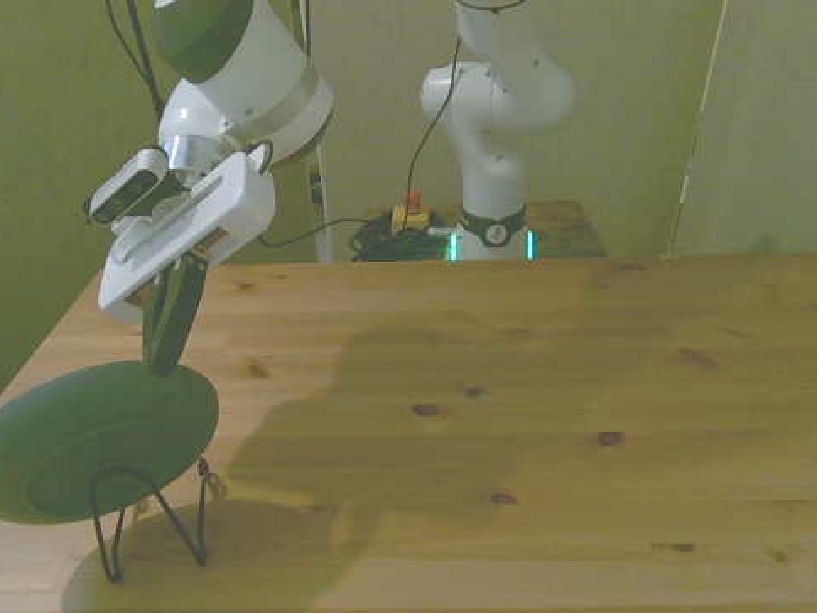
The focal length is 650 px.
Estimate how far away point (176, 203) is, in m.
0.56
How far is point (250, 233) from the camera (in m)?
0.52
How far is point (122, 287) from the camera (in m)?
0.56
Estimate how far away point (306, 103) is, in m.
0.59
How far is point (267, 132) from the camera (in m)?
0.59
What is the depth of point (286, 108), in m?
0.58
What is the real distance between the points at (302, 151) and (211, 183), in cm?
10.8
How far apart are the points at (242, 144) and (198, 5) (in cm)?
13.1
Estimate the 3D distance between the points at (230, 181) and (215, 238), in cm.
4.8
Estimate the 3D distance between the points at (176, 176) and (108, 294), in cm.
12.0
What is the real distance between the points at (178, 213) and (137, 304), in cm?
9.1
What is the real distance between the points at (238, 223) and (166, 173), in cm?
10.5
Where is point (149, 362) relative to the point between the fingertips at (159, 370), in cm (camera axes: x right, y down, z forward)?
-0.4, -0.7, -0.8
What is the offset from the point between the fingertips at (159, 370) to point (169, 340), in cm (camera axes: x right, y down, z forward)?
0.6, -2.2, 0.5
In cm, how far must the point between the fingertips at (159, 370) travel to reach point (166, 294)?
6.3
